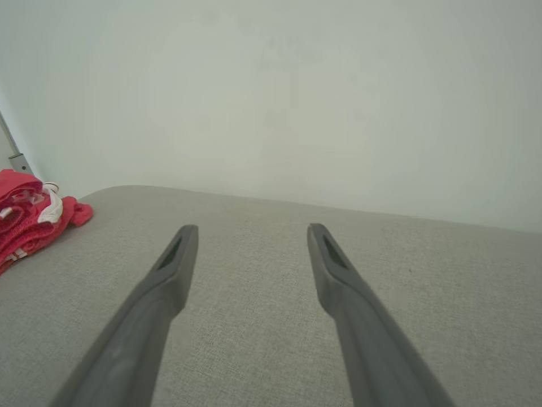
Depth of the spot at pixel 505,385 from the viewer?
Answer: 6.7 inches.
Estimate depth: the spot at pixel 245,83.
Answer: Looks like 21.2 inches.
Quick one: depth of the spot at pixel 514,347?
Answer: It's roughly 7.6 inches from the lens.
How far does the spot at pixel 505,211 lie from the point of view of this shot?
Answer: Maybe 17.8 inches.
How far is the spot at pixel 377,195 away from the spot at pixel 245,83?
Answer: Around 12.8 inches, point to point.
What depth does the camera see the spot at pixel 103,169 at?
Answer: Roughly 31.1 inches from the viewpoint.
